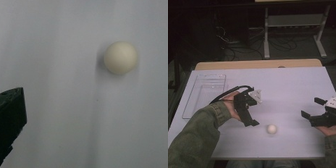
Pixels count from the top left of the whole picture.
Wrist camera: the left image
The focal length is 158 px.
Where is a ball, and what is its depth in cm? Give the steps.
Pixel: (120, 58)
Opposite edges: (104, 64), (136, 51)
Span in the image = sqrt((136 - 104)**2 + (64 - 51)**2) = 35 px
True span ~ 4.0 cm
Depth = focal length * true span / span in the image = 158 * 4.0 / 35 = 18.1 cm
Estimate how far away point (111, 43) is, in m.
0.221
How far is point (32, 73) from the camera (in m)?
0.215
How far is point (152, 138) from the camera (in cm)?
19.7
